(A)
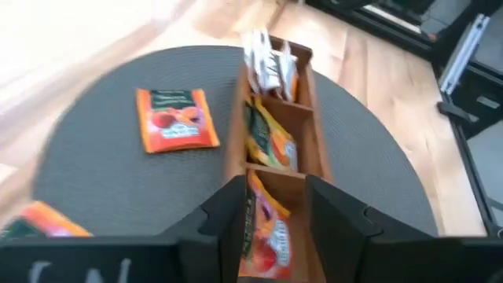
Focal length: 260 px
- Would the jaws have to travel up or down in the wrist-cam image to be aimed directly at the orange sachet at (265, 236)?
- Down
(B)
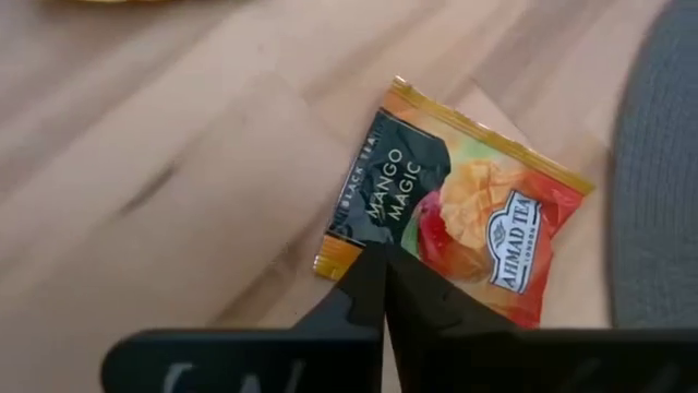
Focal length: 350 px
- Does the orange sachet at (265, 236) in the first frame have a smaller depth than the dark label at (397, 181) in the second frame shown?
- No
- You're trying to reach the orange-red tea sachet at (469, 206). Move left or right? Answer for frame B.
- Right
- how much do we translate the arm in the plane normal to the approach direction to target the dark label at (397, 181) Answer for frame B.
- Right 0.3 centimetres; up 2.5 centimetres
